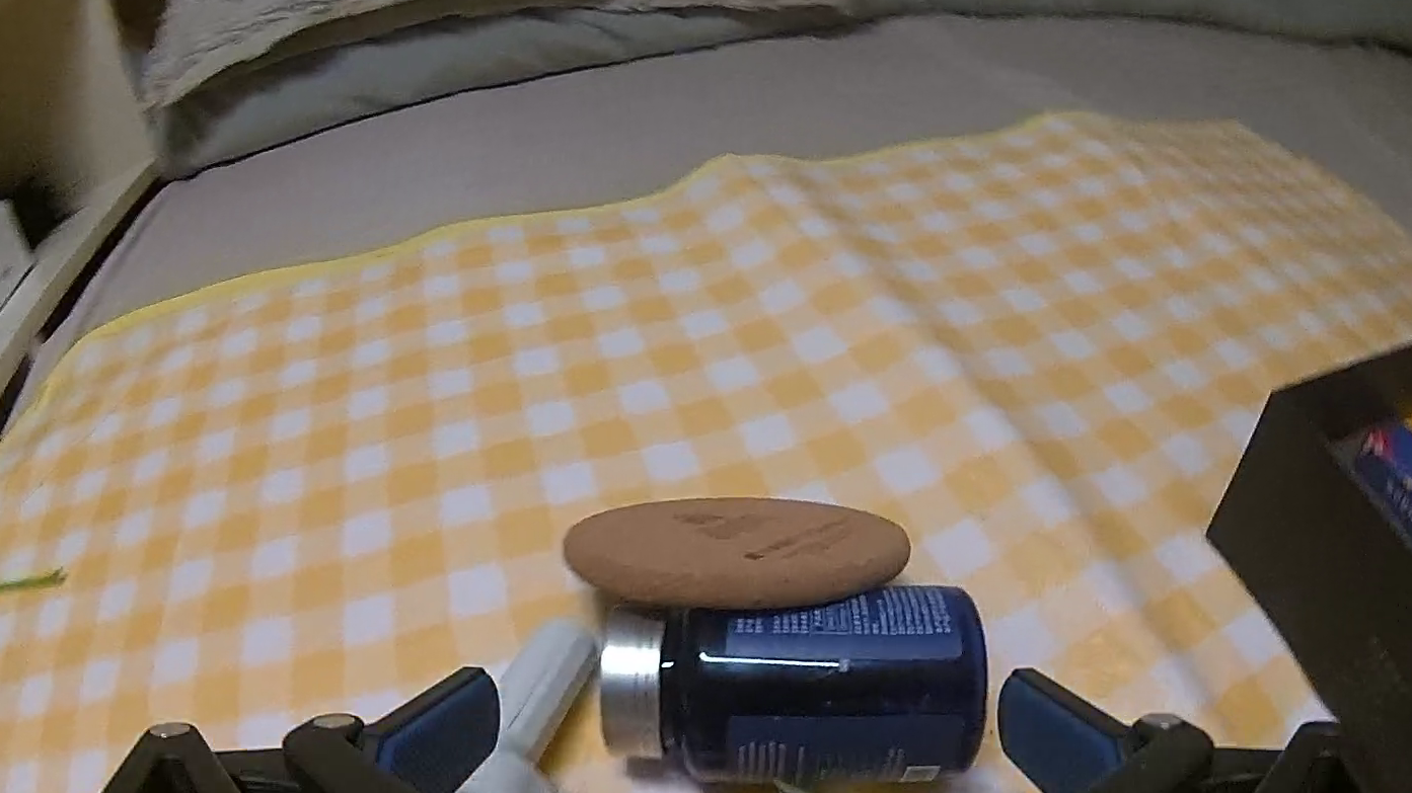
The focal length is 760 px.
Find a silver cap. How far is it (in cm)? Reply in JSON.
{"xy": [628, 667], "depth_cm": 17.6}
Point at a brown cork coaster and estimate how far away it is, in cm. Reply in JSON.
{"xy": [725, 553], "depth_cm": 18.8}
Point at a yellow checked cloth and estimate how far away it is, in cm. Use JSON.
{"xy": [302, 493], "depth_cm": 26.4}
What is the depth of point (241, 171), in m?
0.525
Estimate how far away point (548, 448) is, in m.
0.285
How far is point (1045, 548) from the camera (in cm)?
24.0
